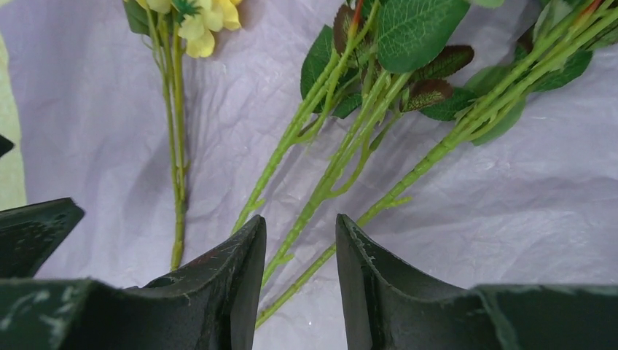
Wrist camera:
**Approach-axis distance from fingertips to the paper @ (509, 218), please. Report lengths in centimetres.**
0.9 cm

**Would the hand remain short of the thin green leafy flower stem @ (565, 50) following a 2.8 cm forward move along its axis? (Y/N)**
Y

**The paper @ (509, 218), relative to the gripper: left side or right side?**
Right

